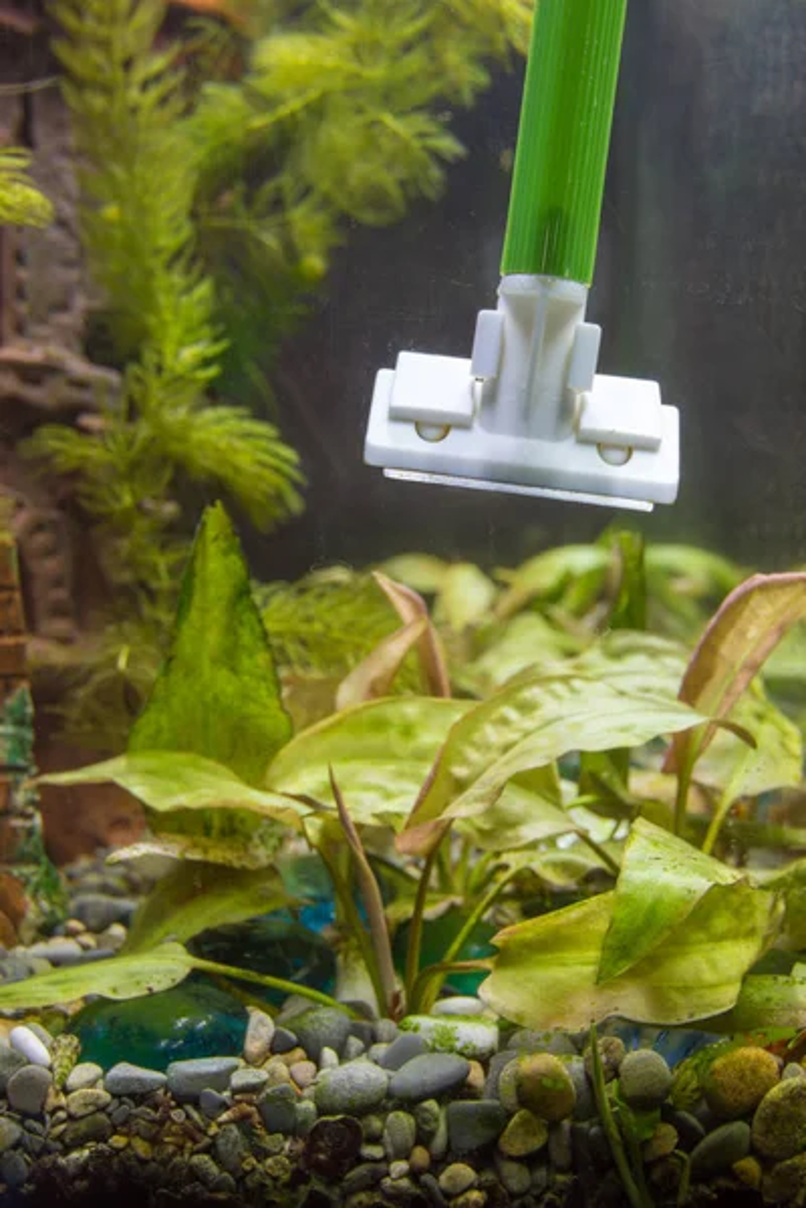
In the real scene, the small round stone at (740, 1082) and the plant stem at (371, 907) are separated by 9.7 centimeters, point to point.
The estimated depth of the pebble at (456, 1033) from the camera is 35.0 centimeters.
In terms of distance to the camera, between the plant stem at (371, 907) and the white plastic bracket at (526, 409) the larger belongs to the plant stem.
